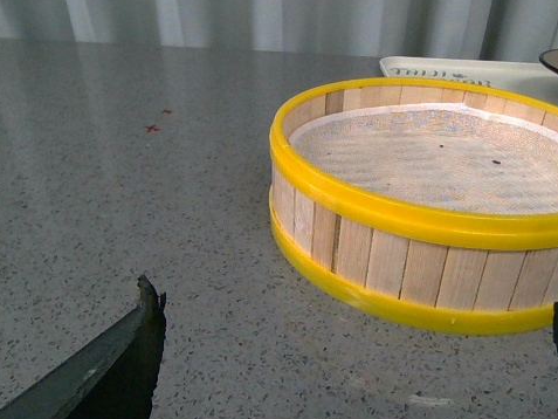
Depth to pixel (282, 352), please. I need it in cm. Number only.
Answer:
21.6
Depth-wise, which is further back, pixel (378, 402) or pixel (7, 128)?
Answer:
pixel (7, 128)
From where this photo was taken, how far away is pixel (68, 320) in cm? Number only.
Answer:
23.6
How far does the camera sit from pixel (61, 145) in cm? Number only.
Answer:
41.8
